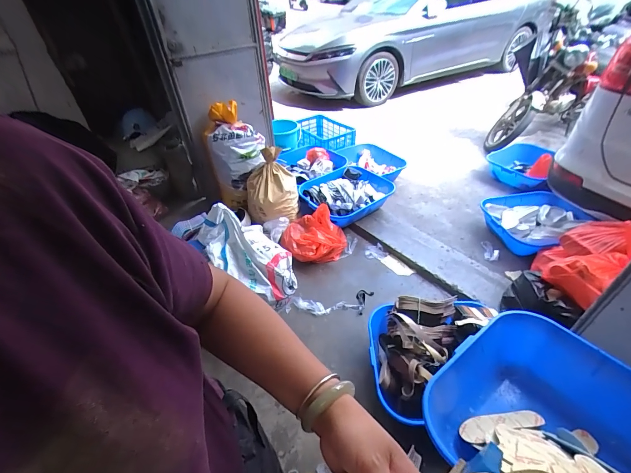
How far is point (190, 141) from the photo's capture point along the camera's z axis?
2.170 metres

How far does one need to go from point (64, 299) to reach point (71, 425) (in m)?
0.065

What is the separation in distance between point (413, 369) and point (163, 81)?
2.176 m

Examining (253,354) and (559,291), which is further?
(559,291)

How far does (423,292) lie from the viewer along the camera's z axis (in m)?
1.719

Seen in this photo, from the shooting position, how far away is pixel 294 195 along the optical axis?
211.8 centimetres

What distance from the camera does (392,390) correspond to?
114.2 centimetres

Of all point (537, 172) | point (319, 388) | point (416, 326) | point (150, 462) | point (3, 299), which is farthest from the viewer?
point (537, 172)

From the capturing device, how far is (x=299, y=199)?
214.3cm

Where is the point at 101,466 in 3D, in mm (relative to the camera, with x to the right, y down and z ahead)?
(-115, 124, 165)

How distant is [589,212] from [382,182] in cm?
128.7

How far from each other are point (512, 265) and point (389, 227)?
0.769 m

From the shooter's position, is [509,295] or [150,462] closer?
[150,462]

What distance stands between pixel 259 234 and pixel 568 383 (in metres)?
1.437

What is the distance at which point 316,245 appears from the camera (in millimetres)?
1848

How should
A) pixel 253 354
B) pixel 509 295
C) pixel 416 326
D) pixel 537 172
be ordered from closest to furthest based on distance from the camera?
pixel 253 354, pixel 416 326, pixel 509 295, pixel 537 172

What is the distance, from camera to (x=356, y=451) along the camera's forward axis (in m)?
0.276

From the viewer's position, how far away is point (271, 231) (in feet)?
6.660

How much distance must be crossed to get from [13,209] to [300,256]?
5.748 ft

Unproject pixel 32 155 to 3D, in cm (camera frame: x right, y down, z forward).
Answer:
(-15.7, -4.5, 16.9)

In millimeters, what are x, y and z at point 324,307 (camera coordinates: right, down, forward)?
(48, 384, 1658)

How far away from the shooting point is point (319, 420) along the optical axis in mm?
317

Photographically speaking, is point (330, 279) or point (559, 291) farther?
point (330, 279)
